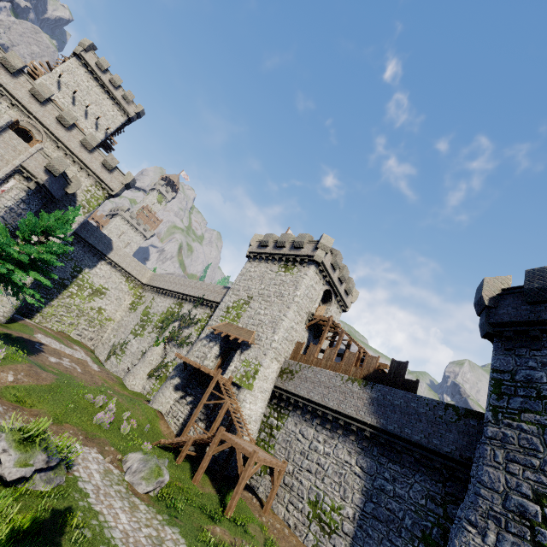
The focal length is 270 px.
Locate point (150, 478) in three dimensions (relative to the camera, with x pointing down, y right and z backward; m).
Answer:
(9.97, -5.97, -13.32)

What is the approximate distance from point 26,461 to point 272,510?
604 inches

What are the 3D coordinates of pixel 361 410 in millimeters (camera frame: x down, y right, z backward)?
(9052, 5837, -18047)

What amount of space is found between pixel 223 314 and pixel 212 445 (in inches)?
582

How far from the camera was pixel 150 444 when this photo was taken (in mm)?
19719

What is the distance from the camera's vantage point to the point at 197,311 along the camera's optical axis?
124 ft

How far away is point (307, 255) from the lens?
29.1 m

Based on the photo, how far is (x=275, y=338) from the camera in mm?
25047

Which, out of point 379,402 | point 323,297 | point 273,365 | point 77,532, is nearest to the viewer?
point 77,532

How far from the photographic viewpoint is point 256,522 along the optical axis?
1565 centimetres

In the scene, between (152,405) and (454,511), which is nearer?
(454,511)

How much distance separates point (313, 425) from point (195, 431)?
896 centimetres

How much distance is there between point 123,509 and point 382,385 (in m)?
15.2

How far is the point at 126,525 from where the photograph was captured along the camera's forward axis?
33.0 feet

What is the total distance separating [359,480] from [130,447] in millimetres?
14092

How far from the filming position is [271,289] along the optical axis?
2922cm

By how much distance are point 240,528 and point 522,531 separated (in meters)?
12.1

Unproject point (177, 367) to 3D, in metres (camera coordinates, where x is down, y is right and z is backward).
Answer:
(9.58, -9.84, -28.00)

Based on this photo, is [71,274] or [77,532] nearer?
[77,532]

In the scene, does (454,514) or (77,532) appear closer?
(77,532)

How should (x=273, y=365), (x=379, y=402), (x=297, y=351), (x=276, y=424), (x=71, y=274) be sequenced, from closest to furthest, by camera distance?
(x=379, y=402), (x=276, y=424), (x=273, y=365), (x=297, y=351), (x=71, y=274)

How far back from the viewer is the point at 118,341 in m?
42.7

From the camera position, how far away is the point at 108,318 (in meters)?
46.1
